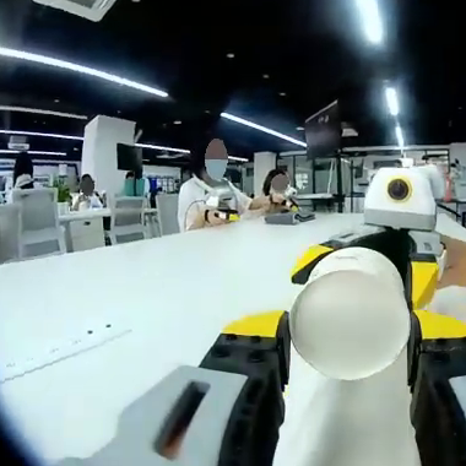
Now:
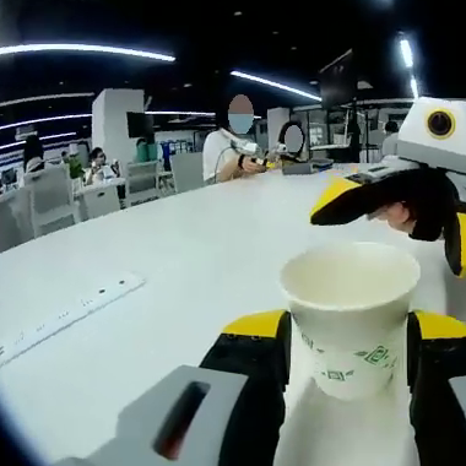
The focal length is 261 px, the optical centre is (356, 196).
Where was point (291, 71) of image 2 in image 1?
[279, 116]
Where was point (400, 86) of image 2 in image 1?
[385, 133]
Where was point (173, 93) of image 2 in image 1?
[163, 129]
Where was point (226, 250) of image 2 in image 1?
[209, 301]
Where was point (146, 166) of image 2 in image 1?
[132, 200]
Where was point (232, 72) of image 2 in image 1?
[221, 114]
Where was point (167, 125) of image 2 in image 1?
[155, 160]
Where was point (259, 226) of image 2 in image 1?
[241, 278]
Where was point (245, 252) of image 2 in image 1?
[227, 304]
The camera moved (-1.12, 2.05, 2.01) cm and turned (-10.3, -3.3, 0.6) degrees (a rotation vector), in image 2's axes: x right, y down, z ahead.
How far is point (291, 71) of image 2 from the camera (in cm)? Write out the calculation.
Match in image 1: (279, 116)
Lens distortion: too large to triangulate
Depth by eye: about 504.7 cm
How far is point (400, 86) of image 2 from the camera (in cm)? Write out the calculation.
Match in image 1: (385, 133)
Lens distortion: too large to triangulate
Depth by eye: about 574.1 cm
